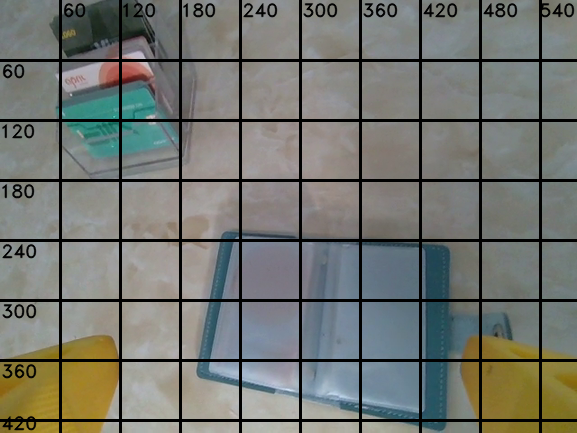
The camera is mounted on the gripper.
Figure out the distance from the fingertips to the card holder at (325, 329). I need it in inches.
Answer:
5.3 inches
